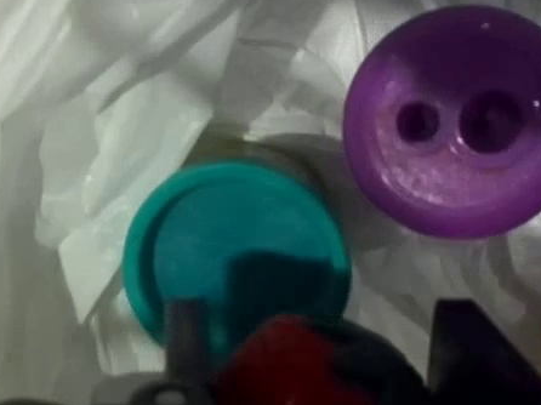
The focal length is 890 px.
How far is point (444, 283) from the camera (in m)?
0.24
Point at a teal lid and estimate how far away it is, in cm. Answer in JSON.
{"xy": [237, 246], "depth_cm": 19.7}
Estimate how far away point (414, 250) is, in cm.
23.5
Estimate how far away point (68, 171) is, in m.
0.20
